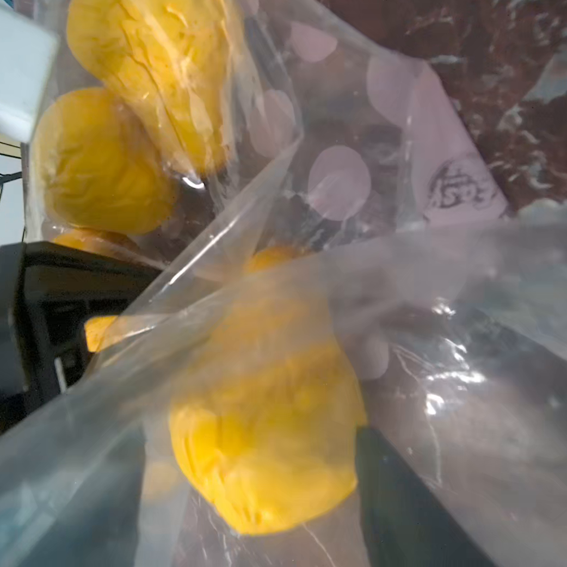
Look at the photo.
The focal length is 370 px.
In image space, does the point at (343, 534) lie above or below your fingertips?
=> Below
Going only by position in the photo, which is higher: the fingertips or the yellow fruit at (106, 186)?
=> The yellow fruit at (106, 186)
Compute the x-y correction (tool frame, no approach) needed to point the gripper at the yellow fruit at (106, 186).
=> Left 63mm, then up 35mm
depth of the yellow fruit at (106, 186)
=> 161mm
